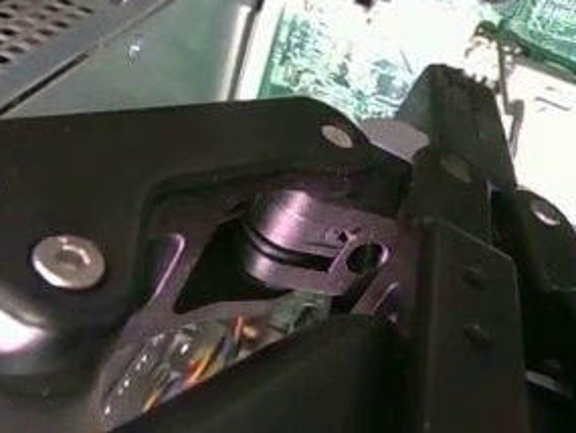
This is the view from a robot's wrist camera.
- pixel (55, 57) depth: 135 millimetres
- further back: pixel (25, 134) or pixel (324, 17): pixel (324, 17)
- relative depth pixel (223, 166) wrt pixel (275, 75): -129 millimetres
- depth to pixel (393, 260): 103 millimetres
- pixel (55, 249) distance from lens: 76 millimetres
